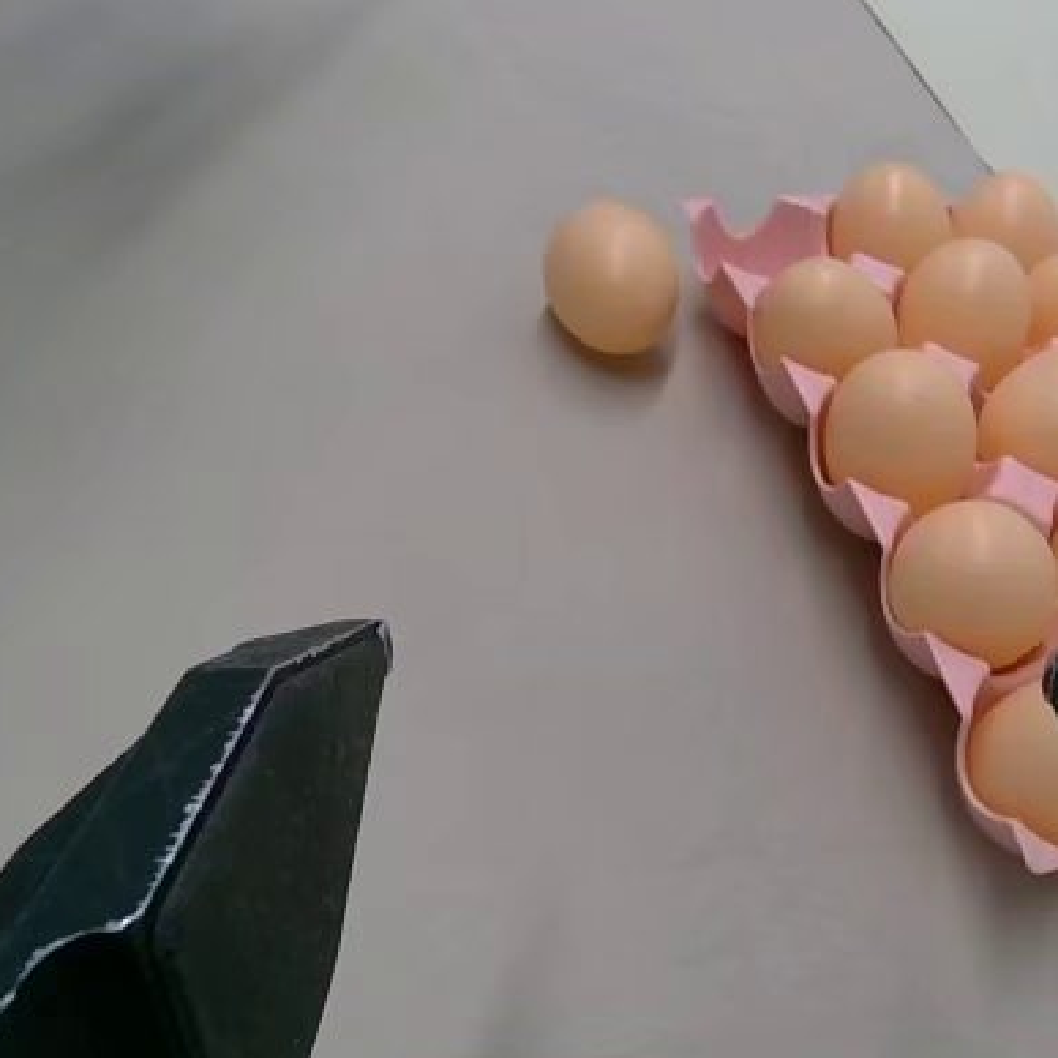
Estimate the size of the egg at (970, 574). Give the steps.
Real span ~ 3.8 cm
Edge pixels: (899, 543), (1054, 611)
Apparent span = sqrt((1054 - 899)**2 + (611 - 543)**2) = 169 px
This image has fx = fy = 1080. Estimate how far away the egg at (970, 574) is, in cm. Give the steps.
Depth = focal length * real span / apparent span = 1080 * 3.8 / 169 = 24.3 cm
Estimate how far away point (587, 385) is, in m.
0.31
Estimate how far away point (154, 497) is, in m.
0.26
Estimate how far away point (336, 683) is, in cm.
8.6
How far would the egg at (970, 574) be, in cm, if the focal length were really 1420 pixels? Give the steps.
Depth = focal length * real span / apparent span = 1420 * 3.8 / 169 = 31.9 cm
